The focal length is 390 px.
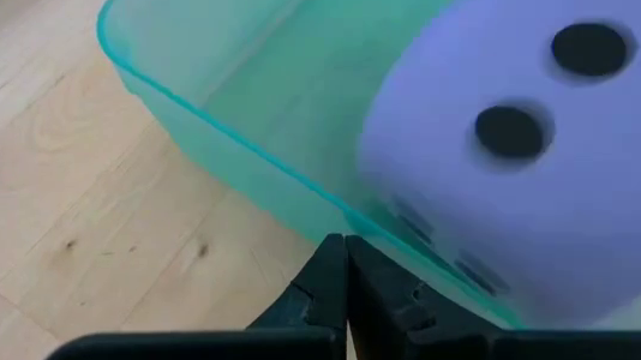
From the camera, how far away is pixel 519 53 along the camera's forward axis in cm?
10.1

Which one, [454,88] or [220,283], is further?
[220,283]

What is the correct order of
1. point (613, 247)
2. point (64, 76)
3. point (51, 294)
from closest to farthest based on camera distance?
point (613, 247) < point (51, 294) < point (64, 76)

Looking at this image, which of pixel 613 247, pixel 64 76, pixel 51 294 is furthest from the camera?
pixel 64 76

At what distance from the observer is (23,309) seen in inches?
5.37

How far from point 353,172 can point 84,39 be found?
144 millimetres

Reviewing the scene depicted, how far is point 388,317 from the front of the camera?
0.220 ft

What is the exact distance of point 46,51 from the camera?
6.97 inches

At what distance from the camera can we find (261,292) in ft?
0.496

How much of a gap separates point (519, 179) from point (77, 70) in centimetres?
18.7

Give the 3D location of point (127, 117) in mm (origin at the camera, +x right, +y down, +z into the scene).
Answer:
(-86, -28, 171)

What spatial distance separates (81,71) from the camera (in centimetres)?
17.6

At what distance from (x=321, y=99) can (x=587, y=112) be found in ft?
0.377

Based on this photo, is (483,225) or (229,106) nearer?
(483,225)

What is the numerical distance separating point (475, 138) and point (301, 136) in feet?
0.306

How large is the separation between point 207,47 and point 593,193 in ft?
0.511

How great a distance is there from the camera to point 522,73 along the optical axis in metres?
0.099

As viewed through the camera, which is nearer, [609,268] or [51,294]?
[609,268]

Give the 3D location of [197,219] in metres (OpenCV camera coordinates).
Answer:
(-0.051, 0.016, 0.158)

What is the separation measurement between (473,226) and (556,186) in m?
0.020

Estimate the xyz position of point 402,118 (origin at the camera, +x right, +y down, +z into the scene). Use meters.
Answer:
(0.021, -0.016, 0.101)

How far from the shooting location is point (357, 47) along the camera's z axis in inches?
7.92

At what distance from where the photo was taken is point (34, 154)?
158mm
